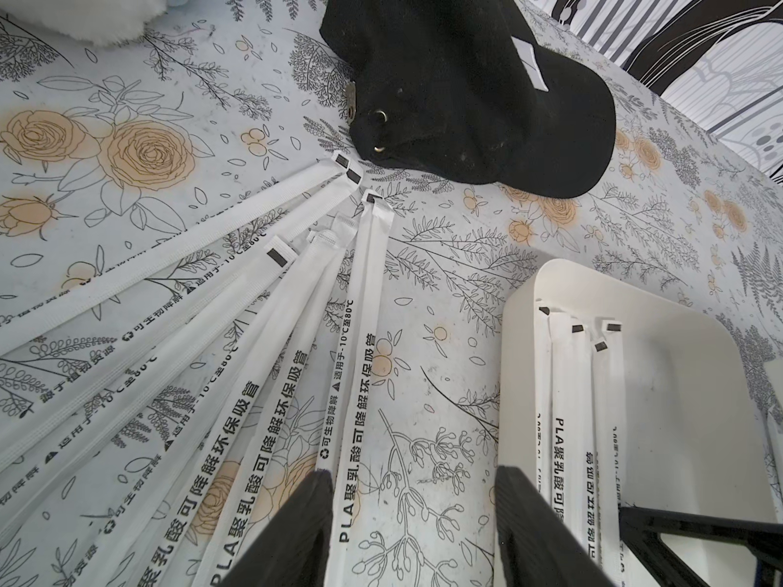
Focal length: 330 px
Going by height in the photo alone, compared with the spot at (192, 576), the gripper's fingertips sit higher.
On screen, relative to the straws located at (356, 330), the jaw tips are lower.
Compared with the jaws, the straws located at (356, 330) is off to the left.
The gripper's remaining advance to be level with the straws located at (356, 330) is 8.9 cm.
